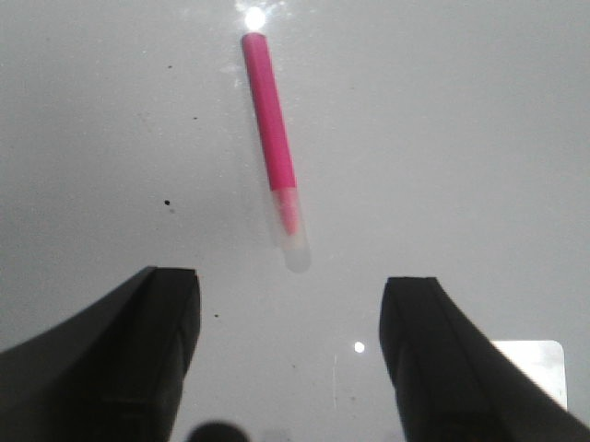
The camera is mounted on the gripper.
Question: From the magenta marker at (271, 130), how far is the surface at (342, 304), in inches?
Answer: 4.2 inches

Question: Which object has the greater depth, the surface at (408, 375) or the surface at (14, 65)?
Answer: the surface at (14, 65)

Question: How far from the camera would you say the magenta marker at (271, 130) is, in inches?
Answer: 10.1 inches

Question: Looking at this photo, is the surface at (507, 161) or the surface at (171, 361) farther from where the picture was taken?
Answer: the surface at (507, 161)

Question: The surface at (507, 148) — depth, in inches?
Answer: 10.4 inches

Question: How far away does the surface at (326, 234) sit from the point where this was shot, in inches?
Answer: 10.3 inches

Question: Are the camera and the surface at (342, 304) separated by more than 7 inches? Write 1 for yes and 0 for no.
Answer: 1

